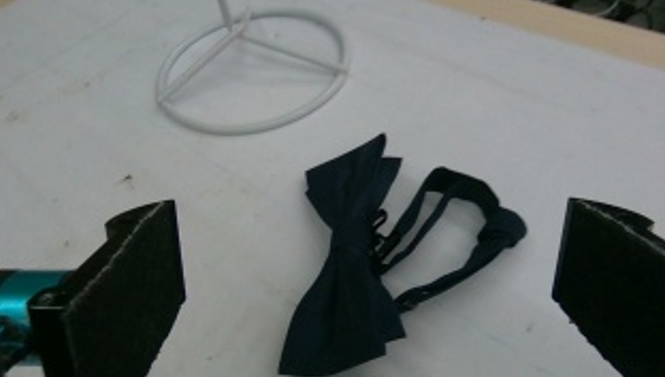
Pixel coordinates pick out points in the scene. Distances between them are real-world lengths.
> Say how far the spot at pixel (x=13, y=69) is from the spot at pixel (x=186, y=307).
11.3 inches.
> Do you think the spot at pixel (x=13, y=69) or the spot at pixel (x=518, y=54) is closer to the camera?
The spot at pixel (x=518, y=54).
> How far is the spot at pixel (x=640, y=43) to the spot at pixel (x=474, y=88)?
5.4 inches.
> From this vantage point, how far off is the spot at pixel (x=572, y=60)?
11.6 inches.
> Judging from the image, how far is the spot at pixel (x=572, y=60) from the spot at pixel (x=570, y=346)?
7.4 inches.
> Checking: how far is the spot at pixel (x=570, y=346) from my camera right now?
7.2 inches.
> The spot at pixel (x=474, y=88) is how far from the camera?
11.3 inches.
